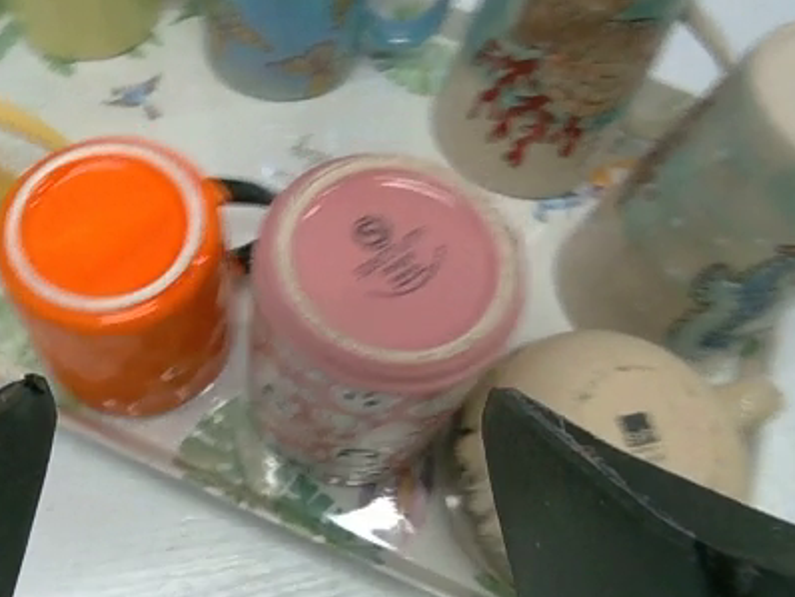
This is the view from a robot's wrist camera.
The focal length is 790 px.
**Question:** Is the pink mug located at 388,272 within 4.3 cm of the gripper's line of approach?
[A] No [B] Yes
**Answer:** A

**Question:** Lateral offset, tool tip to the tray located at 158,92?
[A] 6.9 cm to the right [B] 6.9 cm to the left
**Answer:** B

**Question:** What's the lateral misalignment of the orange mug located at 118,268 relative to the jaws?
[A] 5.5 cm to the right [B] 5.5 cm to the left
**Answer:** B

